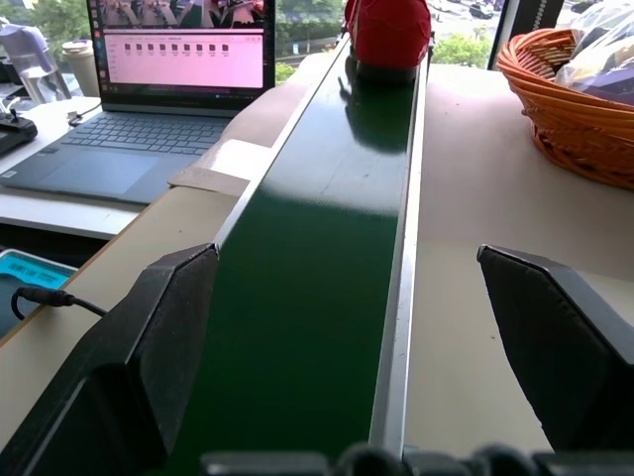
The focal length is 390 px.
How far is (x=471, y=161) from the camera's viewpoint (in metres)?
0.372

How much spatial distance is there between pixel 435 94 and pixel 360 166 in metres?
0.350

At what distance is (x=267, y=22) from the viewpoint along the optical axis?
0.583 meters

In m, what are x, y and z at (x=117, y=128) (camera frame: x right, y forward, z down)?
(-0.326, 0.633, -0.183)

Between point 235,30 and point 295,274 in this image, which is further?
point 235,30

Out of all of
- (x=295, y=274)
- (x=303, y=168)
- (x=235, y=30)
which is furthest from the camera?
(x=235, y=30)

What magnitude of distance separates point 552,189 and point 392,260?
9.87 inches

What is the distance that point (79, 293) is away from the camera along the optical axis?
0.252 m

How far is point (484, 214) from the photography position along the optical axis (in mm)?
313

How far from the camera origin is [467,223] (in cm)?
30.5

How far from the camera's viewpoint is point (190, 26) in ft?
1.986

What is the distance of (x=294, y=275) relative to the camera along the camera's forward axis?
153 mm

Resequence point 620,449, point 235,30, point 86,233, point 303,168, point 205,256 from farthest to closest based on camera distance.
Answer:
point 235,30
point 86,233
point 303,168
point 205,256
point 620,449

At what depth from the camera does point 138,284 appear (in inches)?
2.91

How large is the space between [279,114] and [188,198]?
0.171m

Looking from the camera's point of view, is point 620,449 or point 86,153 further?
point 86,153

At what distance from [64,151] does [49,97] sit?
0.761ft

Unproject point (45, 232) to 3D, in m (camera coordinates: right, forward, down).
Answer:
(-0.338, 0.480, -0.010)

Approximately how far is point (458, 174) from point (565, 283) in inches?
11.93

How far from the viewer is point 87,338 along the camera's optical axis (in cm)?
6.3

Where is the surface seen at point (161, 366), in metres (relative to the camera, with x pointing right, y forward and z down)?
(-0.027, 0.067, 0.022)

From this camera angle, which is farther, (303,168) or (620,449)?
(303,168)
